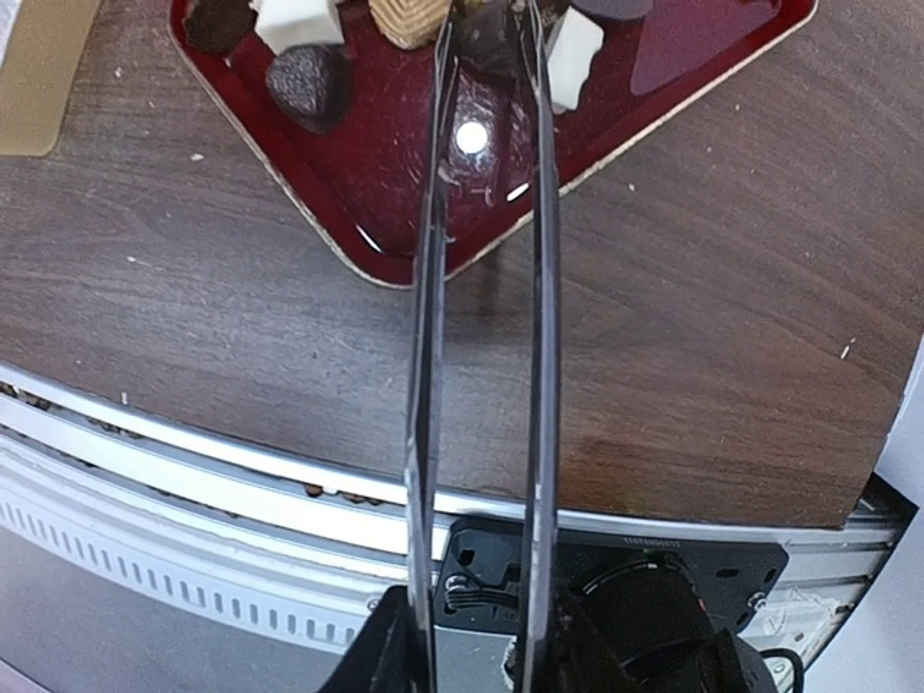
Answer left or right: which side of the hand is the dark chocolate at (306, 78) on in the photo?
left
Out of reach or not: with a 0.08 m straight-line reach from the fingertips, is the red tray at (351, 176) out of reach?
yes
